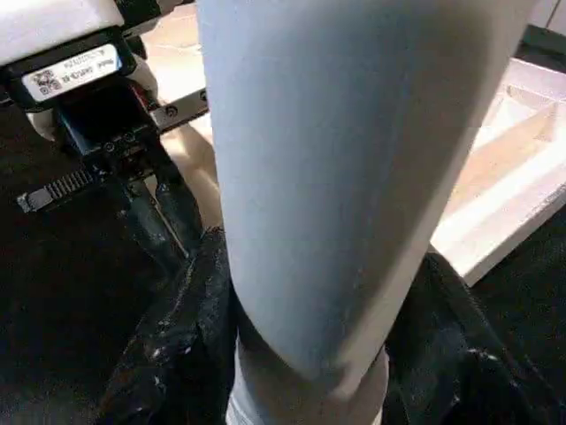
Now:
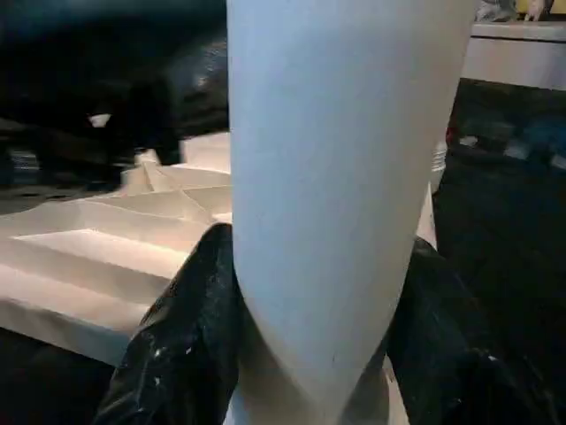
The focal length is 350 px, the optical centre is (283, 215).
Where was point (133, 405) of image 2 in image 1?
on the gripper
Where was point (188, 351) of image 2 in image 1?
on the gripper
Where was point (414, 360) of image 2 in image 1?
on the gripper
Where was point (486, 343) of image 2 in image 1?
on the gripper
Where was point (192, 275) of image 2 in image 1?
on the gripper
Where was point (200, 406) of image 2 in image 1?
on the gripper
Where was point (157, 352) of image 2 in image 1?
on the gripper
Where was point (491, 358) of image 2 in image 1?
on the gripper
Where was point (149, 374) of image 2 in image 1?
on the gripper
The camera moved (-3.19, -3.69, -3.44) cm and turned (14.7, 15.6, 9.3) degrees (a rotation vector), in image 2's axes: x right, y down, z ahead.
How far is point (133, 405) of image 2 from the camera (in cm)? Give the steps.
Same point in image 1: it moves with the camera, so can't triangulate
Depth ≈ 4.4 cm
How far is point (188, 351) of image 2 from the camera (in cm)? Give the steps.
Same point in image 1: it moves with the camera, so can't triangulate
Depth ≈ 5.0 cm
